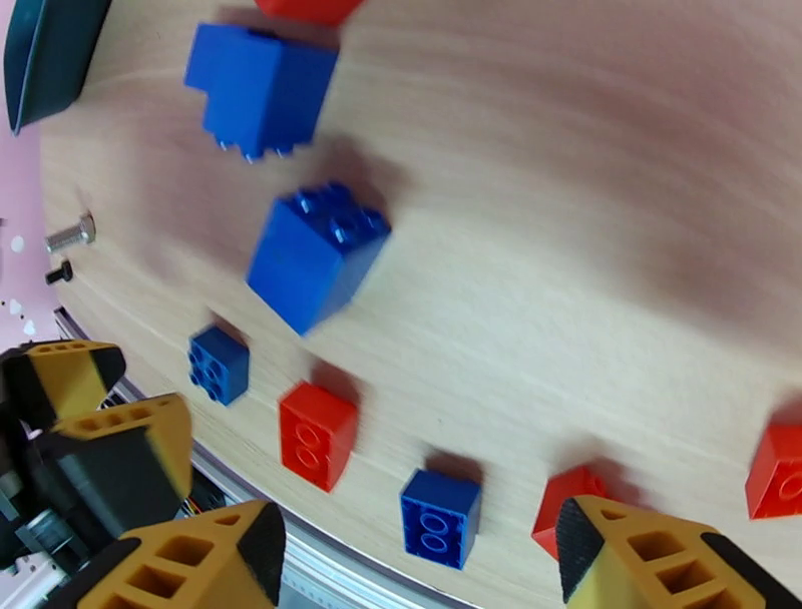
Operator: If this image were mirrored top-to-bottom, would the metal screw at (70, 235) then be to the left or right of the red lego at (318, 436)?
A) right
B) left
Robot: B)
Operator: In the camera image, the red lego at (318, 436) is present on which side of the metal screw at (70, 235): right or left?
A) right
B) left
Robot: A)
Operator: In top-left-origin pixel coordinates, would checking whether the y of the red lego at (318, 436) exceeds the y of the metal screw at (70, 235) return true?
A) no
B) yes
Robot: B)
